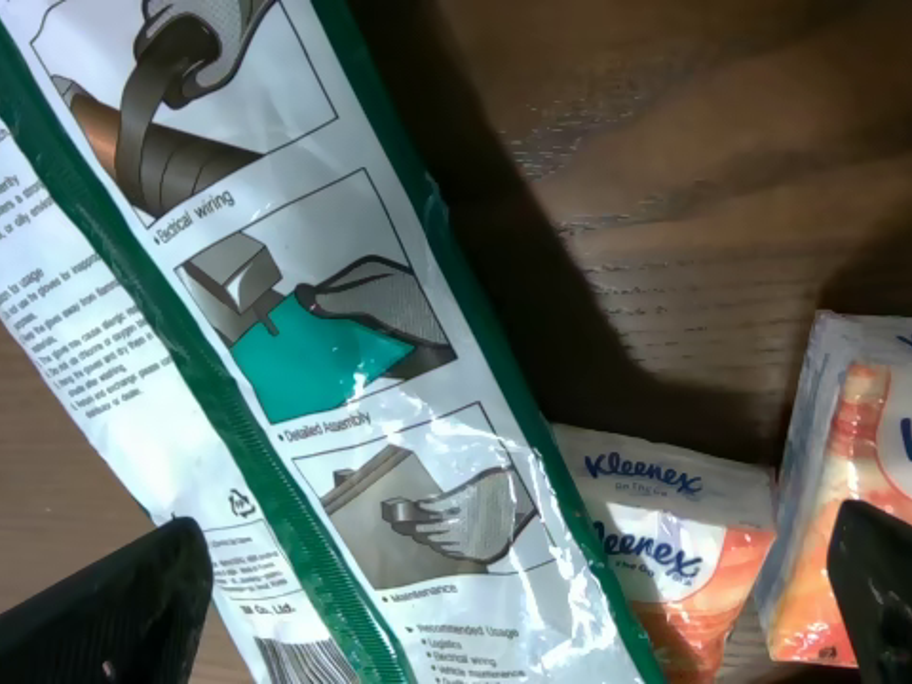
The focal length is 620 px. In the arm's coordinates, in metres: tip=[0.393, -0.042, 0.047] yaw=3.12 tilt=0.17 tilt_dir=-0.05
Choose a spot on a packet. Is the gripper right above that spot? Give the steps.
Packet: at (677, 502)
Going straight down, the gripper lands at: (530, 459)
Gap right in the picture ≈ 0.029 m
Gap up in the picture ≈ -0.012 m
Picture right, in the arm's axes = (cos(yaw), sin(yaw)) = (cos(3.12), sin(3.12)) = (-1.000, 0.022)
Picture up, in the arm's axes = (-sin(yaw), cos(yaw)) = (-0.022, -1.000)
Move = gap right × picture right + gap up × picture up = 0.029 × (-1.000, 0.022) + (-0.012) × (-0.022, -1.000) = (-0.029, 0.013) m
Target = tip + move = (0.393, -0.042) + (-0.029, 0.013) = (0.364, -0.029) m
Distance to move = √((-0.029)² + 0.013²) = 0.032 m
Lined up (within 0.02 m)? 0.032 ≥ 0.02, so no
